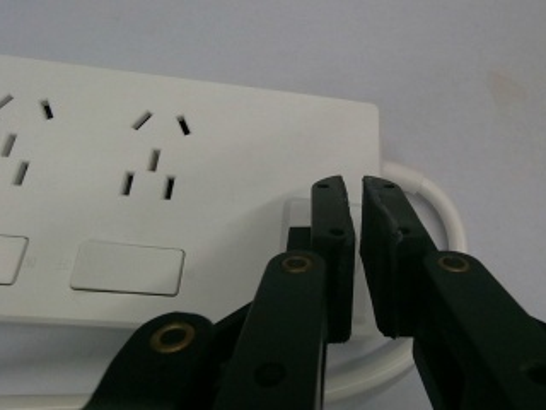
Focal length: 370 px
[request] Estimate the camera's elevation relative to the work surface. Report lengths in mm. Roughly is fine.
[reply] The camera is at 140 millimetres.
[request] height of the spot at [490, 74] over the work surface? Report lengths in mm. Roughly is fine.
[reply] Its height is 0 millimetres.
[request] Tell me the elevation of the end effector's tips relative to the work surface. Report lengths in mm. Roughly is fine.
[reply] I'd estimate 36 millimetres.
